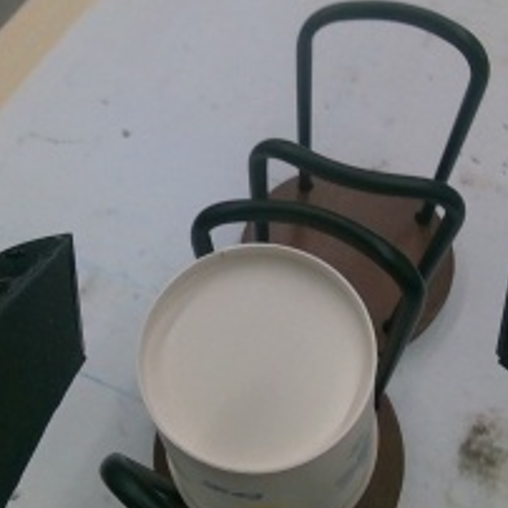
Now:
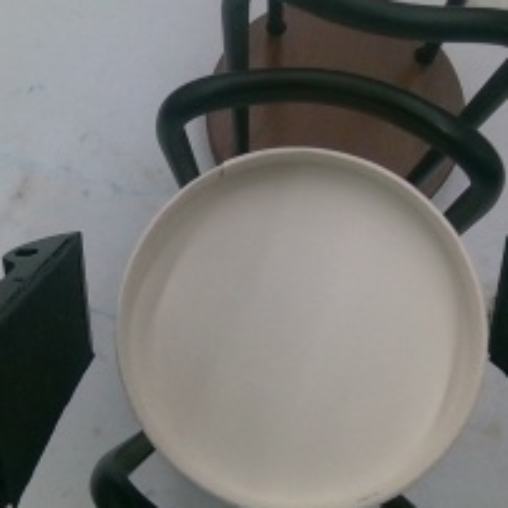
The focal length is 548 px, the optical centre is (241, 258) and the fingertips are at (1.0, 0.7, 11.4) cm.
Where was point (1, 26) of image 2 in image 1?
[95, 165]
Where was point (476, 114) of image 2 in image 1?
[432, 257]
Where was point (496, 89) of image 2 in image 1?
[439, 238]
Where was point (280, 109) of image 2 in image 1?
[303, 237]
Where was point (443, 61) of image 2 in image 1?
[439, 224]
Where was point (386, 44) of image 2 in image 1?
[391, 206]
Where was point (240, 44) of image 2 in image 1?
[260, 188]
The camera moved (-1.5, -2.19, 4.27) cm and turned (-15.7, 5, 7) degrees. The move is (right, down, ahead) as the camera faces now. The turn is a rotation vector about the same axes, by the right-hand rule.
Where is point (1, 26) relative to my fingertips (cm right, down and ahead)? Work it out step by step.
In image 1: (95, 165)
Lens distortion: small
Corrected for the turn = (95, 165) rotated by (15.7, -5, -7) degrees = (5, 18)
Disparity in y = 18 - 26 = -8 px, too small to triangulate
Estimated depth ≈ 25.2 cm
Right of the camera ≈ -11.2 cm
Down from the camera ≈ -10.8 cm
From the fingertips = (right, down, depth) - fingertips = (-11.2, -10.8, 25.2) - (1.0, 0.7, 11.4) = (-12.2, -11.5, 13.8) cm
If I closed now, would that point be between the fingertips? no
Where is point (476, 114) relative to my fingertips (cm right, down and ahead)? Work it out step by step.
In image 1: (432, 257)
Lens distortion: small
Corrected for the turn = (432, 257) rotated by (15.7, -5, -7) degrees = (376, 84)
Disparity in x = 376 - 476 = -100 px
Pixels from centre = 376 - 241 = 135 px
Depth = (focal length * move right - pixels from centre * move ahead) / disparity = (548 * (-1.5) - 135 * 4.27) / (-100) = (-822 - 576.45) / (-100) = -1398.45 / (-100) = 14.0 cm
Right of the camera = (x - centre x) * depth / focal length = (476 - 241) * 14.0 / 548 = 6.0 cm
Down from the camera = (y - centre y) * depth / focal length = (114 - 258) * 14.0 / 548 = -3.7 cm
From the fingertips = (right, down, depth) - fingertips = (6.0, -3.7, 14.0) - (1.0, 0.7, 11.4) = (5.0, -4.4, 2.6) cm
If I closed now, would that point be between the fingertips? no
